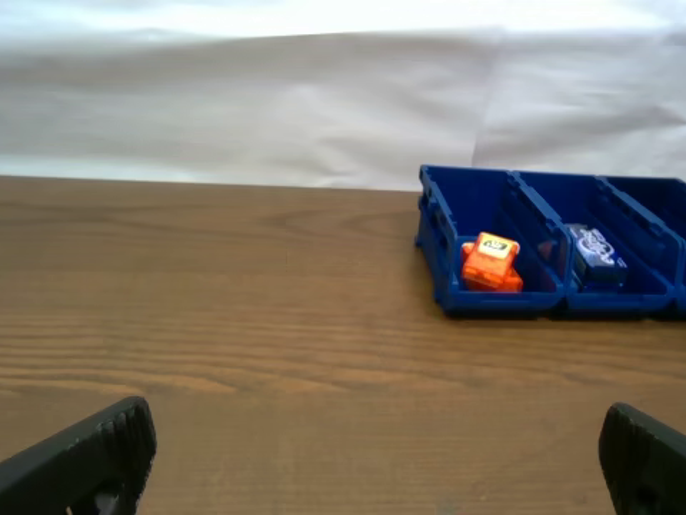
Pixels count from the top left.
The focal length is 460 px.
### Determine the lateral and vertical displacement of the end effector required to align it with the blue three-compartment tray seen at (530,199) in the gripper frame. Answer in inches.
The gripper should go 5.1 in right and 2.7 in down.

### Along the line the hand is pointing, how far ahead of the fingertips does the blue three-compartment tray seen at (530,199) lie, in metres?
About 0.349 m along the axis.

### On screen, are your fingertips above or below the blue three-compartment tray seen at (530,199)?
The fingertips appear below the blue three-compartment tray seen at (530,199) in the 2D image.

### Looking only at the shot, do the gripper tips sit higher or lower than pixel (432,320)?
The gripper tips are lower in the shot.

